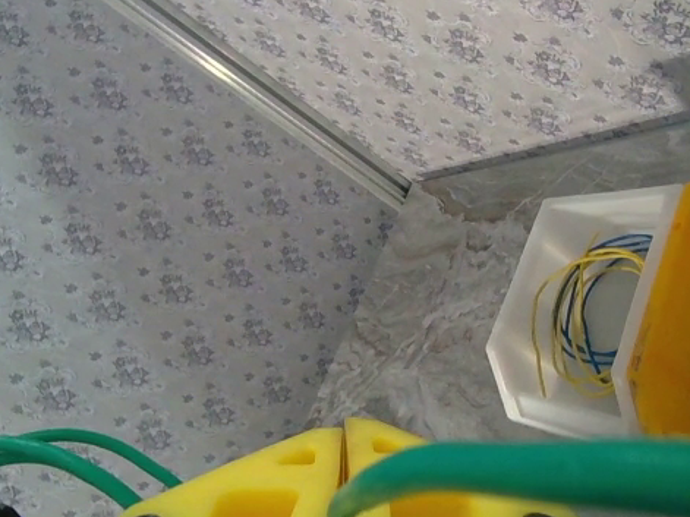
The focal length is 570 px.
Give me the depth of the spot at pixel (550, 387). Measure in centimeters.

Approximately 46.8 cm.

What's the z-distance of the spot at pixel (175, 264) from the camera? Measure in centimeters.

Approximately 74.7 cm.

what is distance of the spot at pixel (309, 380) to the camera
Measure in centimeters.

Approximately 84.1 cm.

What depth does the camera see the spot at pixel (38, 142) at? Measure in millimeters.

Approximately 668 mm.

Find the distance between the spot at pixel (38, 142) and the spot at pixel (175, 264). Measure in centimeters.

Approximately 21.9 cm.

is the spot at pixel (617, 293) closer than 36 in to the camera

Yes.

